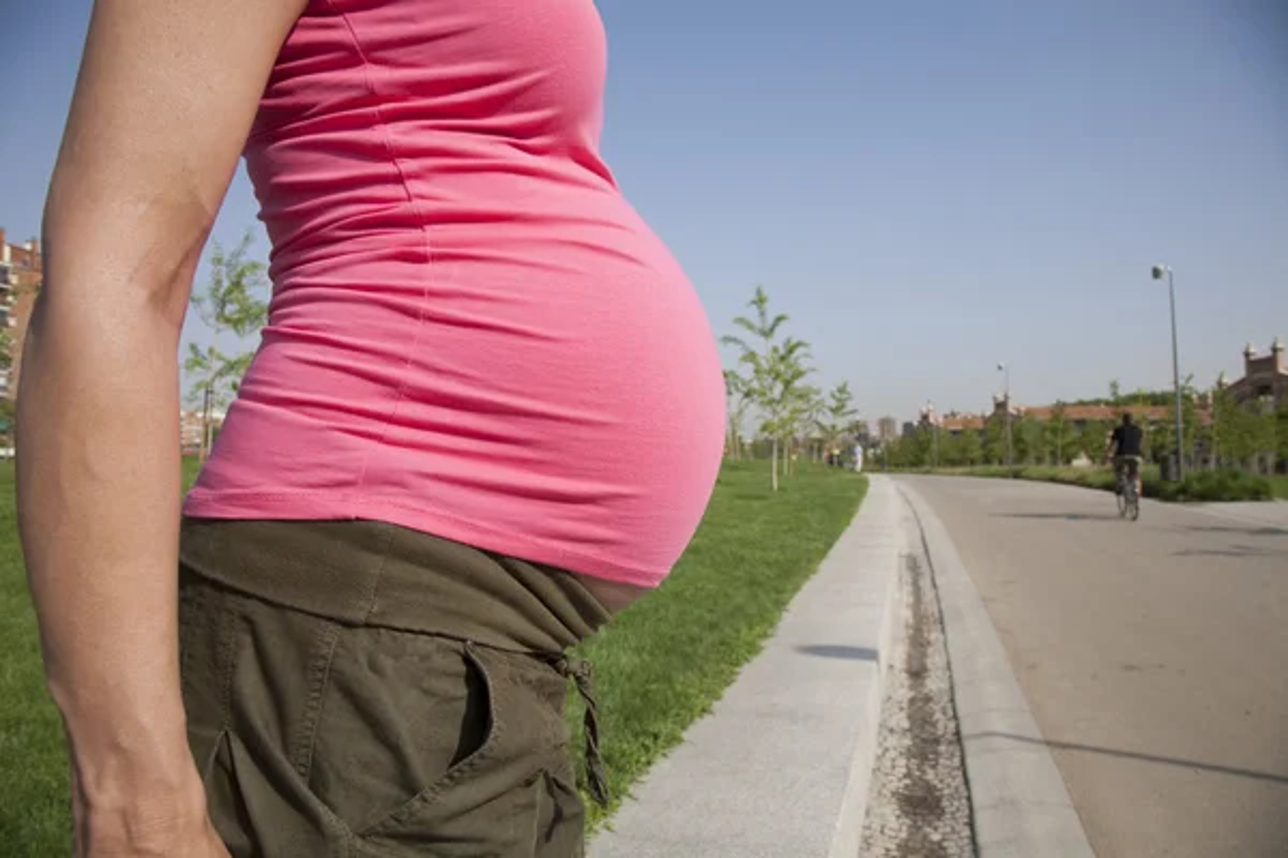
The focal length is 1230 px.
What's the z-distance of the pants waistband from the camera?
35.7 inches

